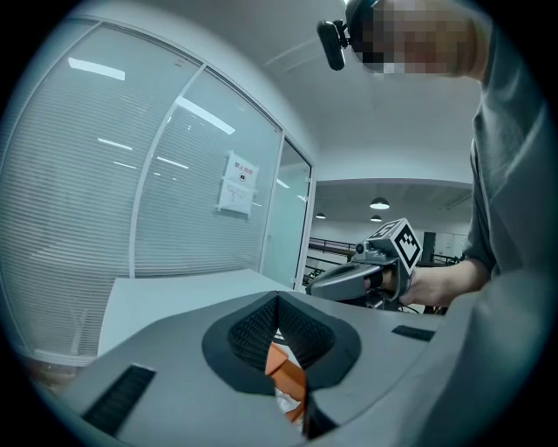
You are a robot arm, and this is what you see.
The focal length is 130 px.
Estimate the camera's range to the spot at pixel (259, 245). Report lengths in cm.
129.8 cm.

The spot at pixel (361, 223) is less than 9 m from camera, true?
Yep.

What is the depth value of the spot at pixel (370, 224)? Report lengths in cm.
533.2 cm.

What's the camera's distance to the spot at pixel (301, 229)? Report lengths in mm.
2065 mm.

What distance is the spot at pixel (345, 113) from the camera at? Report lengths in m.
1.949 m.

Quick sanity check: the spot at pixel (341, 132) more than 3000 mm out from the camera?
Nope.

